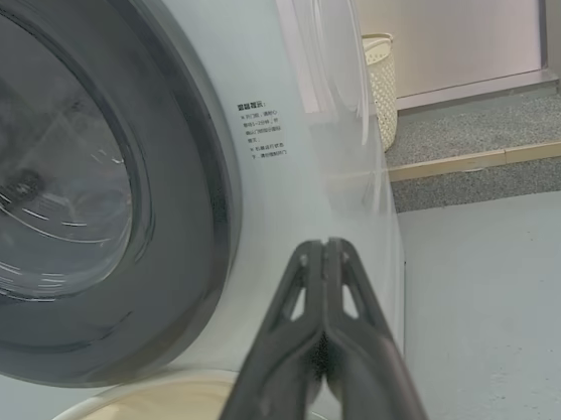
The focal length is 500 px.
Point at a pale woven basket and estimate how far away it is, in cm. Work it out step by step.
Location: (384, 62)
Edge pixels: (377, 33), (386, 148)
Size in the image = √((386 - 377)² + (148 - 33)²) = 115 px
Physical size ≈ 25.6 cm
Depth = focal length · physical size / size in the image = 500 · 25.6 / 115 = 111.3 cm
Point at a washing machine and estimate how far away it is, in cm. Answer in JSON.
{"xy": [26, 57], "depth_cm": 41.8}
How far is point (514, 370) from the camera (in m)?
0.71
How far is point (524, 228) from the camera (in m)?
0.99
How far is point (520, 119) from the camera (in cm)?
115.4
